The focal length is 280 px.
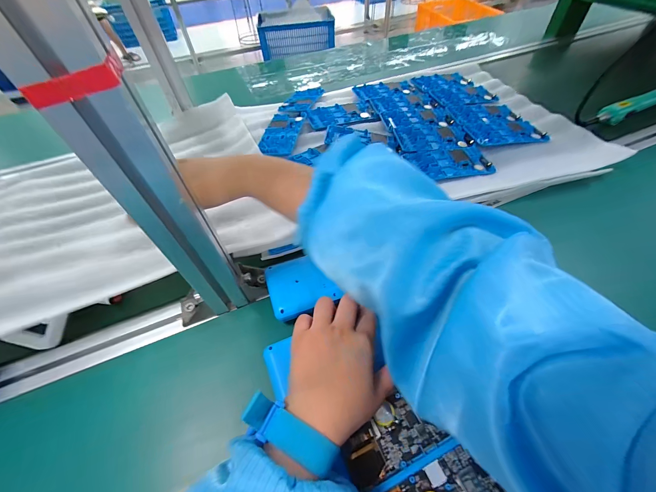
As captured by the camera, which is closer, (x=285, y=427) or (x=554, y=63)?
(x=285, y=427)

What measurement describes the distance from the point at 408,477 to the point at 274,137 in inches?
19.69

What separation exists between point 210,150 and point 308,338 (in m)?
0.425

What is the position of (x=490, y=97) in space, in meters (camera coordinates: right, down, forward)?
(0.339, -0.310, 0.576)

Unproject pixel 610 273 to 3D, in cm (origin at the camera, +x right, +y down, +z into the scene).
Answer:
(56.6, 5.5, 55.1)

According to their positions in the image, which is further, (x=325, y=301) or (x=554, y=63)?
(x=554, y=63)

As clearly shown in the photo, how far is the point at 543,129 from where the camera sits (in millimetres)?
503

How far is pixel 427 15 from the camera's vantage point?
6.406ft

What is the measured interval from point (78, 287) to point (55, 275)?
0.099 ft

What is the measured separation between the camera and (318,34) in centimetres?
212.2

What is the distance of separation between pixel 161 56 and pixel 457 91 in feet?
1.878

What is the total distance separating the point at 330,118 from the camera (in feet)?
1.764

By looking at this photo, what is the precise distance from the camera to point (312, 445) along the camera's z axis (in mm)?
182

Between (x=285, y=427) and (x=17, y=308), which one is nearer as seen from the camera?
(x=285, y=427)

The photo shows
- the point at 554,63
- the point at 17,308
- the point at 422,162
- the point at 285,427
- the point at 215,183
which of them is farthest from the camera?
the point at 554,63

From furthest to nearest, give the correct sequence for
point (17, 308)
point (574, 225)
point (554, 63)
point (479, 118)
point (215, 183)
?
1. point (554, 63)
2. point (574, 225)
3. point (479, 118)
4. point (17, 308)
5. point (215, 183)

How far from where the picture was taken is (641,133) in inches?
22.23

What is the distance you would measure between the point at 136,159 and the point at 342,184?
0.431 feet

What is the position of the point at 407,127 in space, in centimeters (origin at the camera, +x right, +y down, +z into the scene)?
(14.2, -21.4, 49.6)

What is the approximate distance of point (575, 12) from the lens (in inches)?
30.31

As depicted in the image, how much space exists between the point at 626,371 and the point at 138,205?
27.5cm

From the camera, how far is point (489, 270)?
15.7 centimetres

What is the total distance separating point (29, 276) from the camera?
1.073 feet
